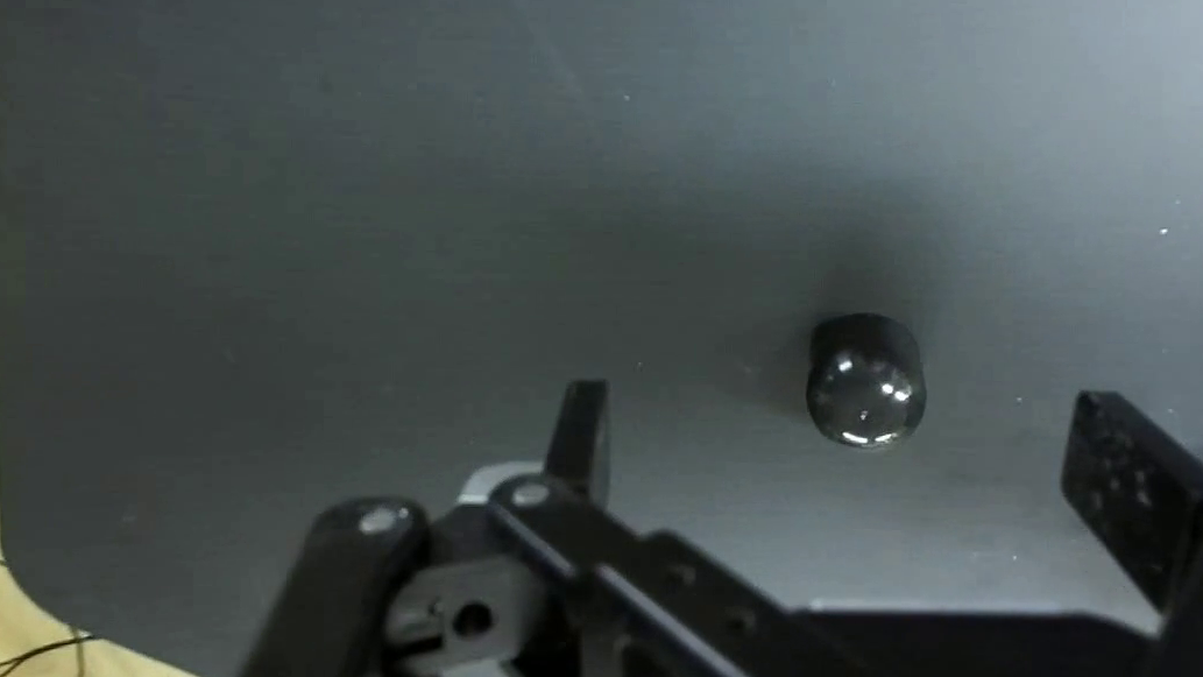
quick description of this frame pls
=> A wrist-camera view of an open black gripper over a dark grey surface, with a small shiny dark rounded object standing between the fingers and a bit of light wood-coloured surface at the lower left.
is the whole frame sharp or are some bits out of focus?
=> Partly soft, gripper parts look blurry
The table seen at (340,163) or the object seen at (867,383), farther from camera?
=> table
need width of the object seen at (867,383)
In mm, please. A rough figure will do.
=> 49
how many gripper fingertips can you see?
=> Two fingertips are visible.
